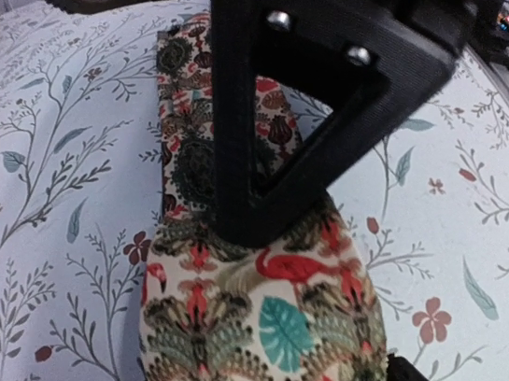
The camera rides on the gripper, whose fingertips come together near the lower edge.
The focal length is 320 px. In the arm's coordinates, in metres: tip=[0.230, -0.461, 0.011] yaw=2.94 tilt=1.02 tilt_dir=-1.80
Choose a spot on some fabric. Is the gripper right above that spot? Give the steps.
Fabric: at (268, 333)
Spot straight below the gripper: (286, 374)
Gap right in the picture ~ -0.006 m
Gap up in the picture ~ 0.009 m
Picture right, in the arm's axes = (cos(yaw), sin(yaw)) = (cos(2.94), sin(2.94)) = (-0.980, 0.200)
Picture up, in the arm's axes = (-sin(yaw), cos(yaw)) = (-0.200, -0.980)
Move = gap right * picture right + gap up * picture up = -0.006 * (-0.980, 0.200) + 0.009 * (-0.200, -0.980) = (0.004, -0.010) m
Target = tip + move = (0.230, -0.461) + (0.004, -0.010) = (0.234, -0.471) m
Distance to move = sqrt(0.004**2 + (-0.010)**2) = 0.011 m
Lined up (within 0.02 m)? 0.011 < 0.02, so yes
